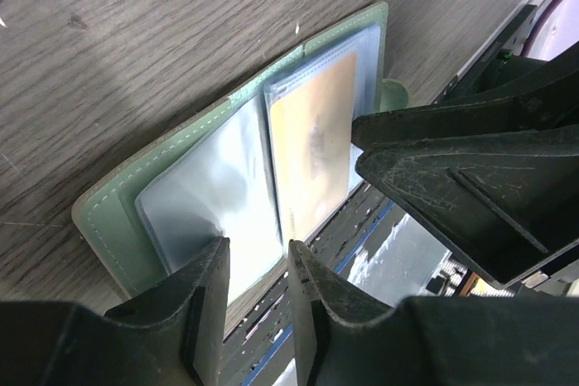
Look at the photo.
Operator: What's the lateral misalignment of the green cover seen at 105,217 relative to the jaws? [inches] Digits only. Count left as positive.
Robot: 1.7
